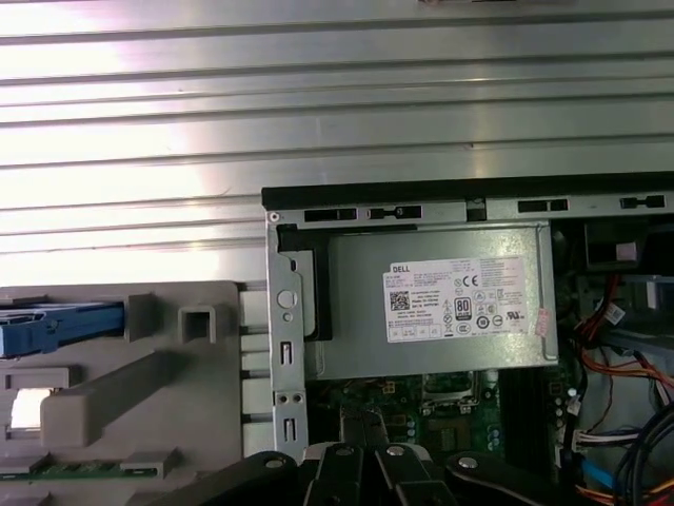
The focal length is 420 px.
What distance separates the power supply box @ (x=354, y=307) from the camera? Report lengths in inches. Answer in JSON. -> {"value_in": 8.7}
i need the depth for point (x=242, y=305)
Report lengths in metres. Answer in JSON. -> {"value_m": 0.377}
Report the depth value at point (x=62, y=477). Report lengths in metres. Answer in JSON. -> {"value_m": 0.339}
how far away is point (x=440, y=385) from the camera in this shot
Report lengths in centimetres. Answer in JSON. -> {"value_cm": 36.0}
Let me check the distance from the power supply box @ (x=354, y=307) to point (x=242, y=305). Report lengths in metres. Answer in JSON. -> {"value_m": 0.183}
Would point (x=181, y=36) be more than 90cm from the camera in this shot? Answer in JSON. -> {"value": false}
